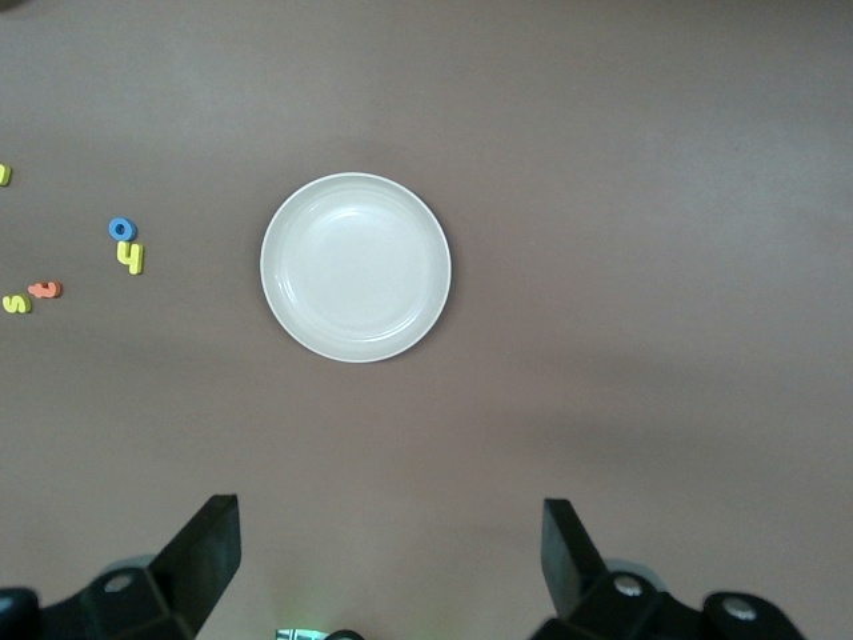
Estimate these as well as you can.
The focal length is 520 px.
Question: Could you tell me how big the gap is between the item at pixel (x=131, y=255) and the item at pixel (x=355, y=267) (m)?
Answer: 0.138

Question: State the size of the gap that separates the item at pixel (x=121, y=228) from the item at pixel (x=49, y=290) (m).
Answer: 0.084

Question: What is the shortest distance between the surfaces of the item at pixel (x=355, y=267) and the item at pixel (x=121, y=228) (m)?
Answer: 0.142

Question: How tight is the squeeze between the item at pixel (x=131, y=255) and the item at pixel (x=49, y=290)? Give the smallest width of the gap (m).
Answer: 0.076

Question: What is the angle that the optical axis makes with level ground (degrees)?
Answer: 77

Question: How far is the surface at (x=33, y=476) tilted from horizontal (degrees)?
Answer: 0

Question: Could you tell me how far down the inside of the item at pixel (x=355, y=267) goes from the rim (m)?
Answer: 0.017

